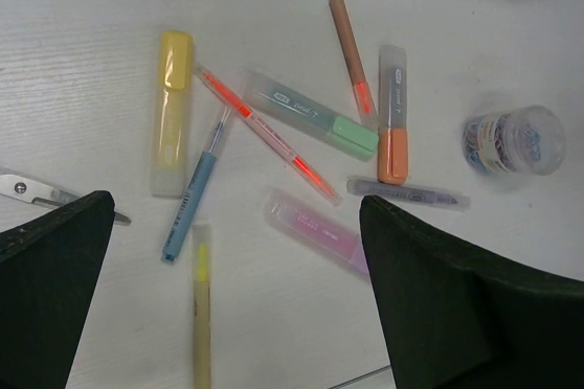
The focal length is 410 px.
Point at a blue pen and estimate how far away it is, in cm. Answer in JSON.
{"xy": [194, 192], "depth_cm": 28.6}
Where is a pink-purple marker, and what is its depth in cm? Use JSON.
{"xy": [289, 215], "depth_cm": 30.3}
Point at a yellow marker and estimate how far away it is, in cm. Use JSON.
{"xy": [175, 64], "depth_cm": 28.3}
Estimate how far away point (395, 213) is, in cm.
12.0
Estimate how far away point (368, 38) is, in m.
0.353
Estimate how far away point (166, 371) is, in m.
0.273
